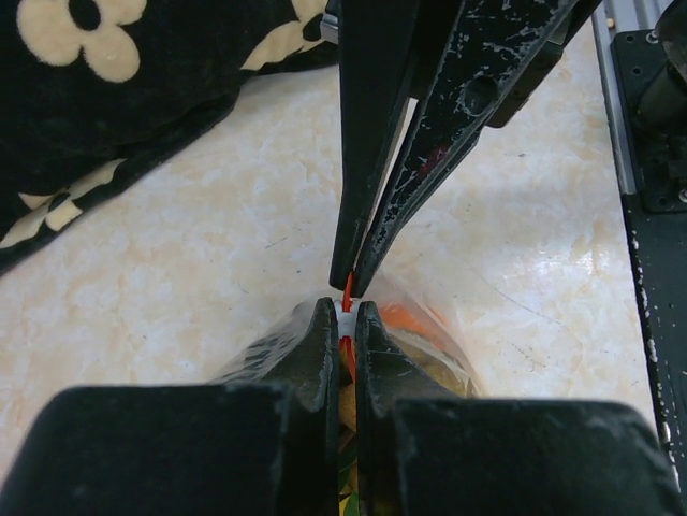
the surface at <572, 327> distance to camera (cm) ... 37
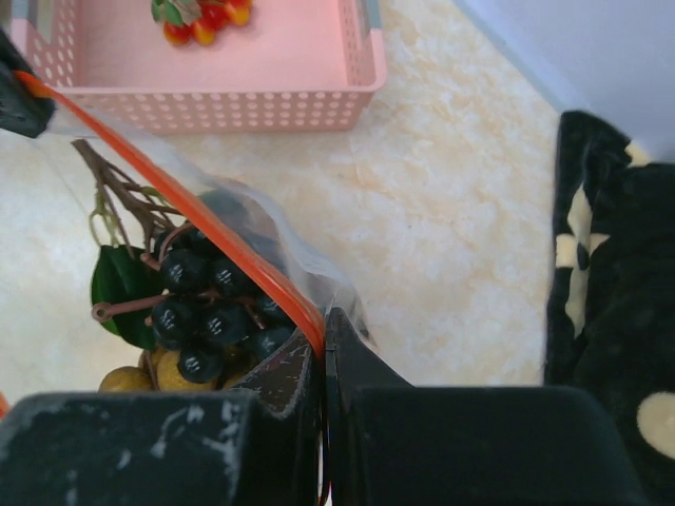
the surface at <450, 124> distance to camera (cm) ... 46
